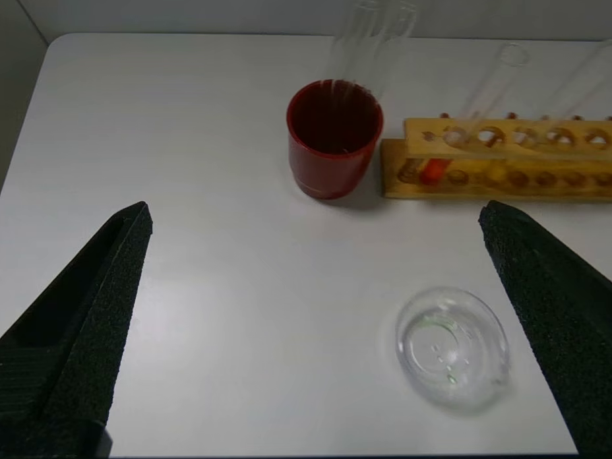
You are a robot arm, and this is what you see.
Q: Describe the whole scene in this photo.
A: A white tabletop holds a dark red cup with clear tubes standing in it, next to a wooden rack with more test tubes, some with red or yellow at the bottom. A round, clear dish sits nearer the camera on the right. Two dark, textured gripper fingers reach in from the left and right edges.
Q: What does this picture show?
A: It shows a gripper's view of a white table with clear tubes in a red cup, a wooden test tube rack and a clear round dish.
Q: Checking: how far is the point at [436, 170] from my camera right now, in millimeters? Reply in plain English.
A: Roughly 404 mm from the viewpoint.
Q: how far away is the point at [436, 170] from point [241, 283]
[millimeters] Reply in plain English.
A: About 211 mm, straight-line.
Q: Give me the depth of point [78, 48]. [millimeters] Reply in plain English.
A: The depth is 501 mm.
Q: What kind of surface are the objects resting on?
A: They are resting on a smooth white tabletop.
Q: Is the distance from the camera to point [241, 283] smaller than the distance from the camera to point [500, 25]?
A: Yes
